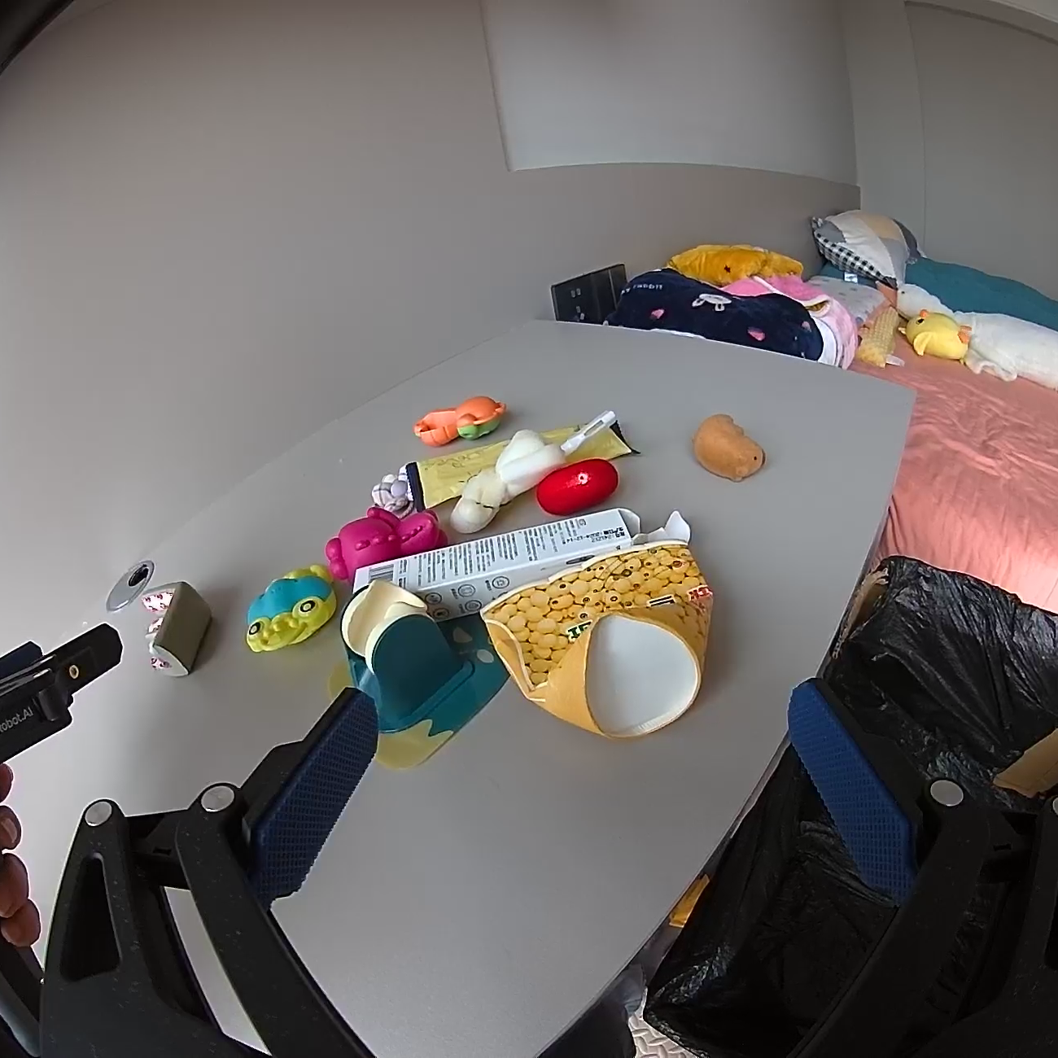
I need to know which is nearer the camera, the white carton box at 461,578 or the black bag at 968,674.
The white carton box
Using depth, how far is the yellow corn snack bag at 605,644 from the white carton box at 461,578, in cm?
8.9 cm
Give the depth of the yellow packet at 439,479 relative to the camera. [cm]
30.4 cm
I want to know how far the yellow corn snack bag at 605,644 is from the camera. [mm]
167 mm
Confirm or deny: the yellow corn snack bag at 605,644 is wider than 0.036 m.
Yes
